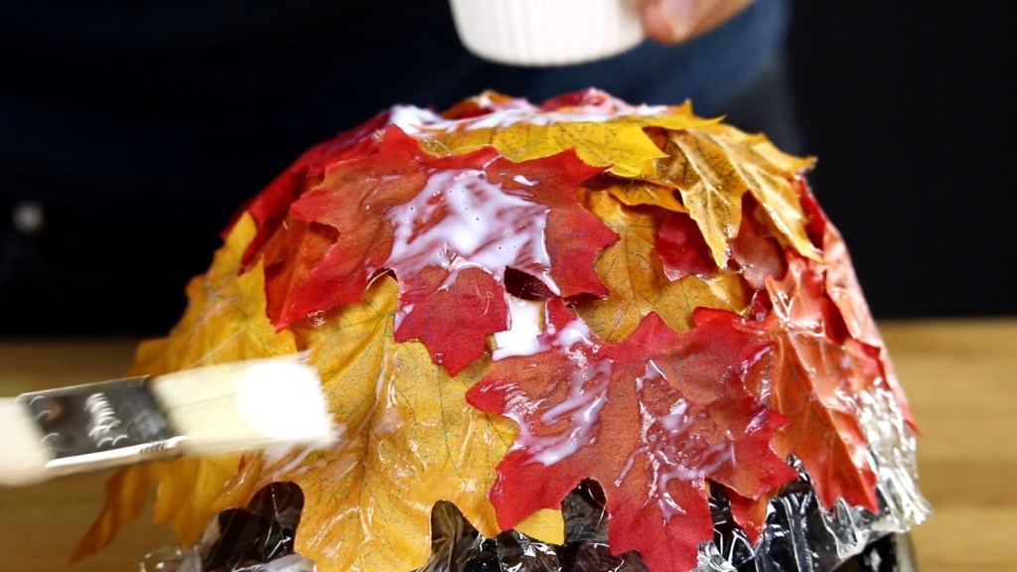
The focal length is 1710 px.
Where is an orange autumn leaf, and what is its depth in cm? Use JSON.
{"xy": [371, 453], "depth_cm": 42.7}
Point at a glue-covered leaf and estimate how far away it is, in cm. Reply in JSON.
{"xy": [184, 348], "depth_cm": 47.7}
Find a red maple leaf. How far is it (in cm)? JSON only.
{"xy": [437, 238], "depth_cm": 43.7}
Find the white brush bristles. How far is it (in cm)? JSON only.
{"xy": [245, 404], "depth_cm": 40.1}
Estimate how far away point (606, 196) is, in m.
0.449
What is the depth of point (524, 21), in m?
0.511
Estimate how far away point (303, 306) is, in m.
0.439
